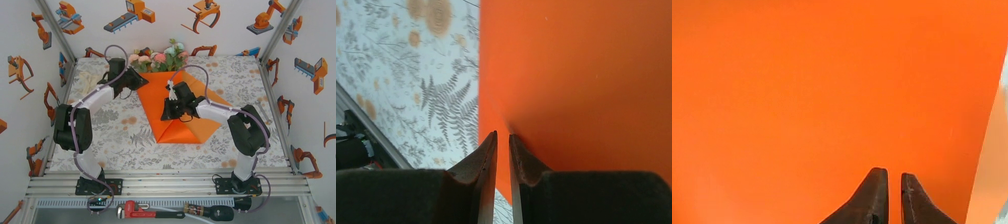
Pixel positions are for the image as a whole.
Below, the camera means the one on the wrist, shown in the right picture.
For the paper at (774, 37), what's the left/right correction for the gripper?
Left 6.7 cm.

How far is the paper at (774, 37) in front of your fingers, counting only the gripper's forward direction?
9.8 cm.

